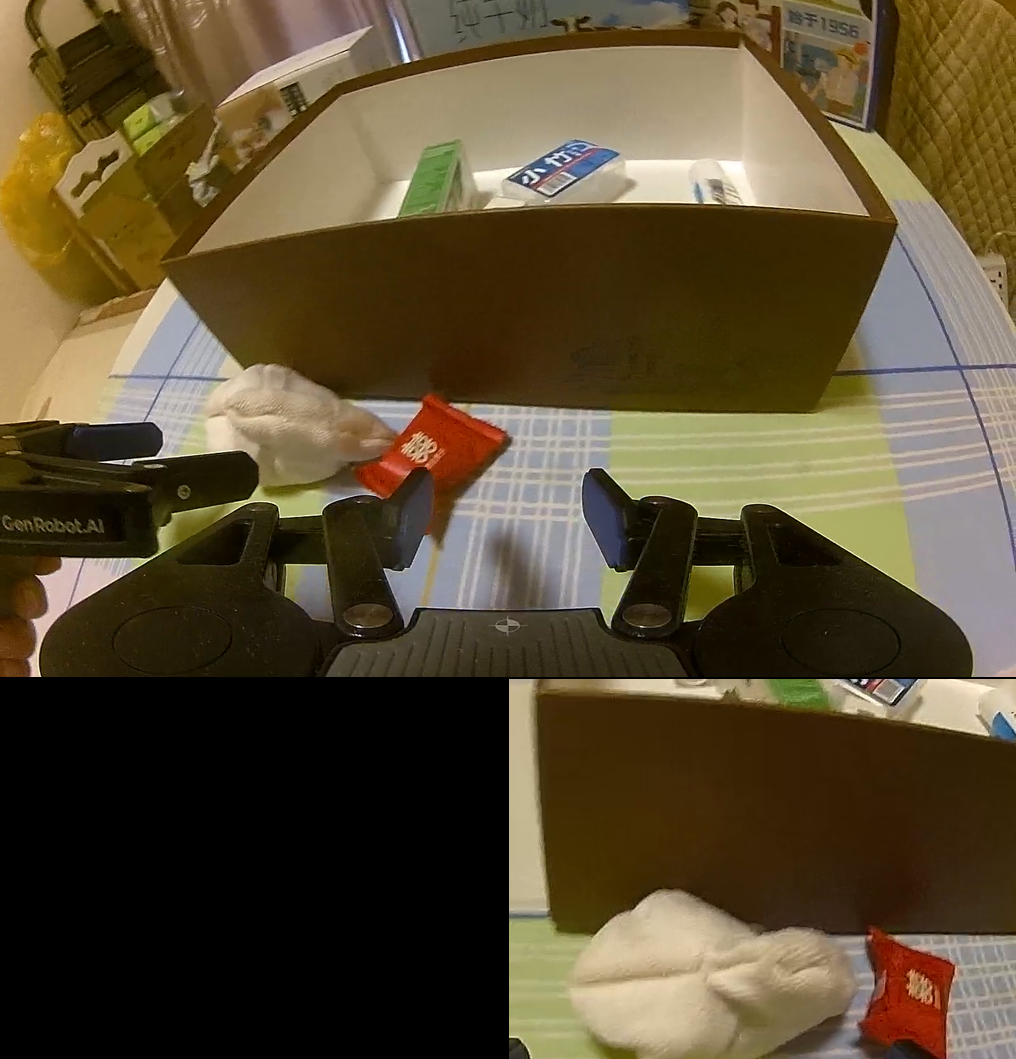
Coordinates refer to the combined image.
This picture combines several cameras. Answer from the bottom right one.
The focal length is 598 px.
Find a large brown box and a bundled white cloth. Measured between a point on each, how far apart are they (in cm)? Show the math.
Large brown box: at (845, 841), depth ≈ 21.4 cm
Bundled white cloth: at (709, 1000), depth ≈ 18.5 cm
Offset in the image plane ≈ 7.3 cm
Depth offset = 21.4 − 18.5 = 2.9 cm
Distance = √(offset in the image plane² + depth offset²) = √(7.3² + 2.9²) = 7.9 cm
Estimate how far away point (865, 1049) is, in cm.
23.7
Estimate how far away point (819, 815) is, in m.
0.202
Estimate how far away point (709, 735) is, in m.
0.170
